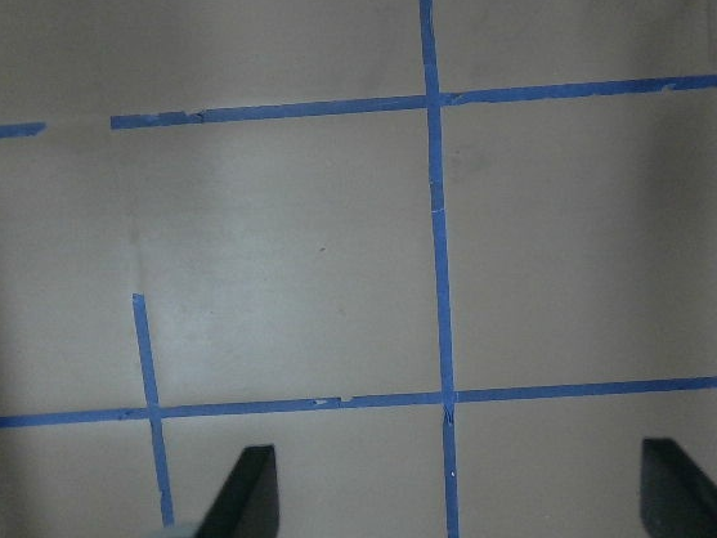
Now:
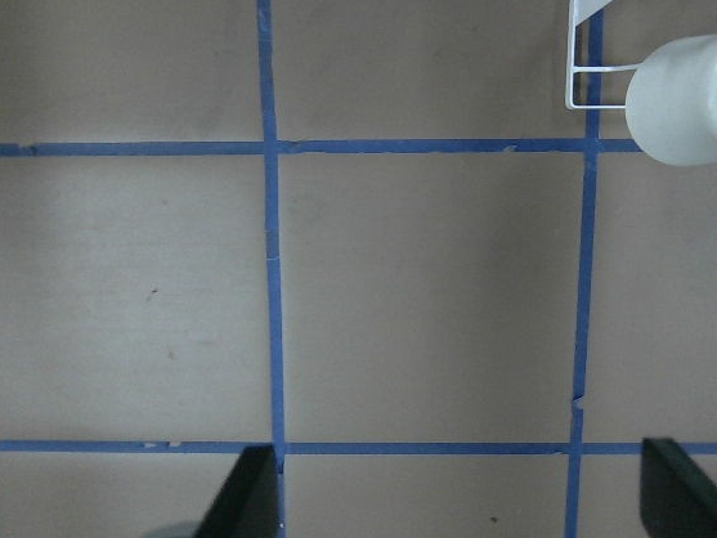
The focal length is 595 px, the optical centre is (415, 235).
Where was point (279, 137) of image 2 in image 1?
[442, 89]
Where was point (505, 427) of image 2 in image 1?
[669, 364]
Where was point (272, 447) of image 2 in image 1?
[442, 396]
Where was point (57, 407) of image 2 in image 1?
[228, 370]
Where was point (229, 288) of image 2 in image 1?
[396, 242]
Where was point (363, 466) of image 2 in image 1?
[530, 411]
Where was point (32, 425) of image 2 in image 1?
[204, 390]
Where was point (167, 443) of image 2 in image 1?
[339, 399]
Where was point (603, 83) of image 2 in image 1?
out of view
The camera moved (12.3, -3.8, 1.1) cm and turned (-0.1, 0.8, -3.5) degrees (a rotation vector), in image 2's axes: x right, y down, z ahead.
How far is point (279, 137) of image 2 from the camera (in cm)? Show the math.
In image 1: (442, 89)
Lens distortion: small
With the camera's turn undone = (442, 89) rotated by (0.1, -0.8, 3.5) degrees = (443, 90)
Parallax in x = 443 − 279 = 164 px
Pixels from centre = 443 − 415 = 28 px
Depth = (focal length × move right − pixels from centre × move ahead) / parallax = (595 × 12.3 − 28 × 1.1) / 164 = (7318.5 − 30.8) / 164 = 7287.7 / 164 = 44.4 cm
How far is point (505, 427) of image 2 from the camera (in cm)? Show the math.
In image 1: (669, 364)
Lens distortion: small
With the camera's turn undone = (669, 364) rotated by (0.1, -0.8, 3.5) degrees = (651, 377)
Parallax in x = 651 − 505 = 146 px
Pixels from centre = 651 − 415 = 236 px
Depth = (focal length × move right − pixels from centre × move ahead) / parallax = (595 × 12.3 − 236 × 1.1) / 146 = (7318.5 − 259.6) / 146 = 7058.9 / 146 = 48.3 cm
